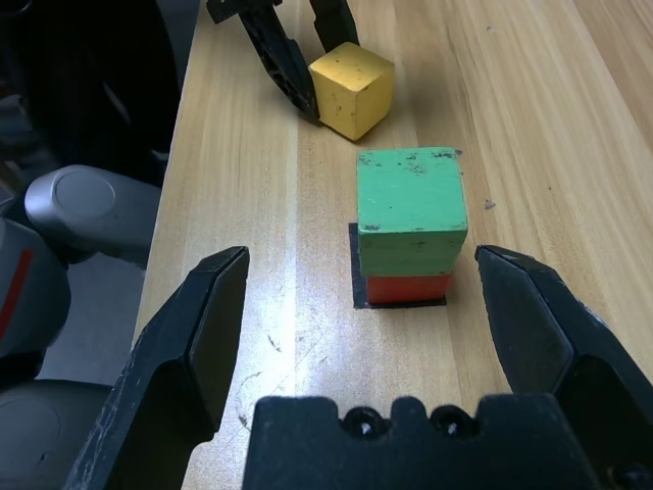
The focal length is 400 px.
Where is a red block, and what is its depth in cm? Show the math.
Pixel: (420, 288)
Opposite edges: (367, 290), (447, 286)
Apparent span = sqrt((447 - 367)^2 + (290 - 286)^2) = 80 px
True span: about 3.9 cm
Distance = focal length * true span / apparent span = 400 * 3.9 / 80 = 19.5 cm
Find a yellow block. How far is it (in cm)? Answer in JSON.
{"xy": [352, 79], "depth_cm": 24.8}
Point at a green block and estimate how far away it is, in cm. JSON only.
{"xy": [411, 201], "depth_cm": 15.4}
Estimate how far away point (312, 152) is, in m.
0.272
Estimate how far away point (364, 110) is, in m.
0.260
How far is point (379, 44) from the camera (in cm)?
32.2
